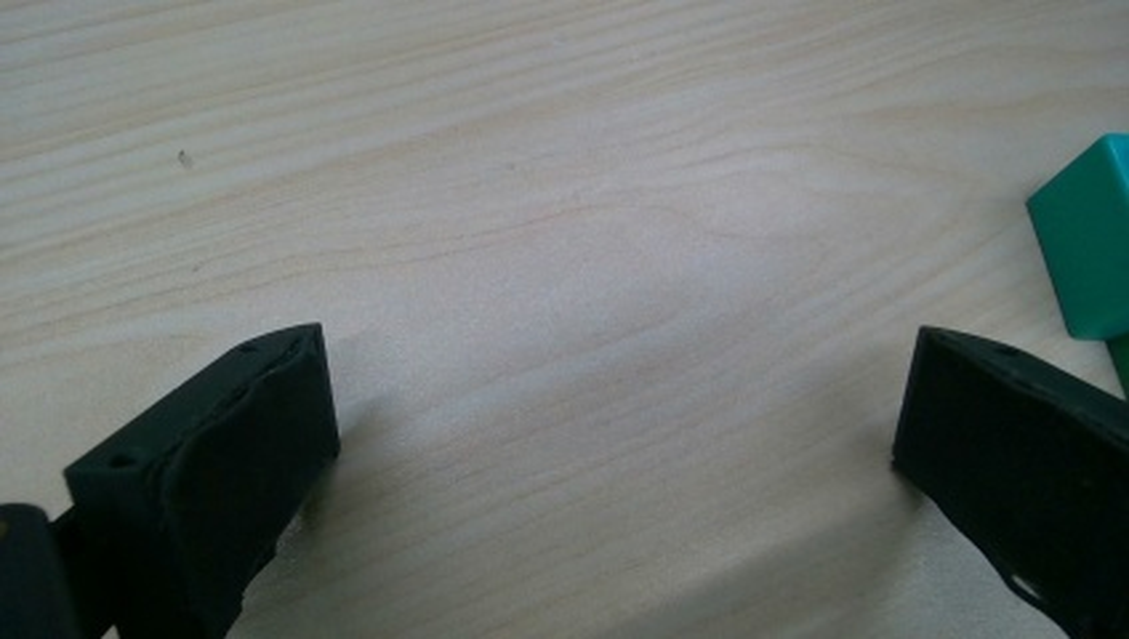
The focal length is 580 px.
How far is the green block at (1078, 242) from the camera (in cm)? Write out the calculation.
Physical span ≈ 3.3 cm
Endpoints: (1078, 158), (1078, 336)
Span in pixels = 336 - 158 = 178 px
Distance = focal length · physical span / span in pixels = 580 · 3.3 / 178 = 10.8 cm
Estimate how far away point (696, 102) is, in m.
0.13
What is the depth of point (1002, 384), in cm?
6.7
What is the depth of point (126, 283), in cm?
11.1
